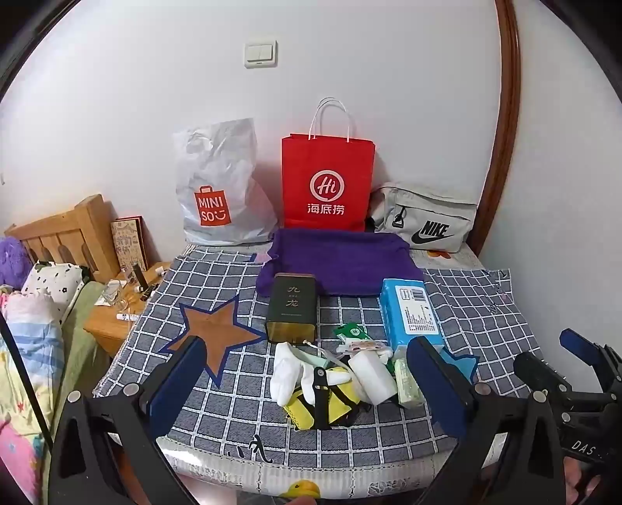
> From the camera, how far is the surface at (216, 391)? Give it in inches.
12.3 inches
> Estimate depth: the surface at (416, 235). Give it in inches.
24.3 inches
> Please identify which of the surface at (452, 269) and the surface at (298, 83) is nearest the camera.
the surface at (298, 83)
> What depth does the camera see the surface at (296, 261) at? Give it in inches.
22.5 inches
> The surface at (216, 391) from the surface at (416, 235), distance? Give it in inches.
24.0 inches
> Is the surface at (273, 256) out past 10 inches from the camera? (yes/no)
yes
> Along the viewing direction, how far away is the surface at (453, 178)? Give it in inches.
25.9 inches
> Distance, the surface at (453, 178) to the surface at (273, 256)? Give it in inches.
25.7 inches
